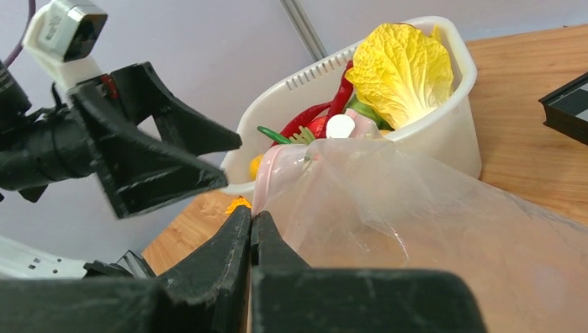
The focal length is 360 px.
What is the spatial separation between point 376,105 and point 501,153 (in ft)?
0.548

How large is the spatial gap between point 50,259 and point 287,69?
2.408 ft

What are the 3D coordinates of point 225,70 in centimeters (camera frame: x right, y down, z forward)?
(-17.2, -23.8, 88.7)

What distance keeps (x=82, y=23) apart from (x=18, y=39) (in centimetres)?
54.9

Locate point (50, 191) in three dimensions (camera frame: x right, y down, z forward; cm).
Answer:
(-49.7, 5.0, 69.5)

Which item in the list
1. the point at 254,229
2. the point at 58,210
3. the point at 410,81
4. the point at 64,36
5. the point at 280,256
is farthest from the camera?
the point at 58,210

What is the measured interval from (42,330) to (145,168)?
9.66 inches

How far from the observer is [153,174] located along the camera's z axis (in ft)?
0.856

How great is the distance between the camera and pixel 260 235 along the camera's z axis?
0.360 feet

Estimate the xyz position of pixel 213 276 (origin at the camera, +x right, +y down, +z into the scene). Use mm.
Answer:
(-18, 24, 78)

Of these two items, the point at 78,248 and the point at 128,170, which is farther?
the point at 78,248

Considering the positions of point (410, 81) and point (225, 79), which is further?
point (225, 79)

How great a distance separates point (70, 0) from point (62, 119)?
0.088m

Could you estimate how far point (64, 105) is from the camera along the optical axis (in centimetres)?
27.1

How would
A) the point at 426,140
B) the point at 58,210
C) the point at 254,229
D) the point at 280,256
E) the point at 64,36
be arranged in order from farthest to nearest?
the point at 58,210, the point at 426,140, the point at 64,36, the point at 254,229, the point at 280,256

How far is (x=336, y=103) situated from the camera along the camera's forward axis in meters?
0.552

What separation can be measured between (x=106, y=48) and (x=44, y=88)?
14.5cm

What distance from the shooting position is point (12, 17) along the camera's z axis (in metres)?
0.618

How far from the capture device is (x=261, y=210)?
13.8 cm

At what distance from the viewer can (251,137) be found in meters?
0.617

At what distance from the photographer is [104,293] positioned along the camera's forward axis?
32mm

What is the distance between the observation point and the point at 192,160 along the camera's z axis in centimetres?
26.6
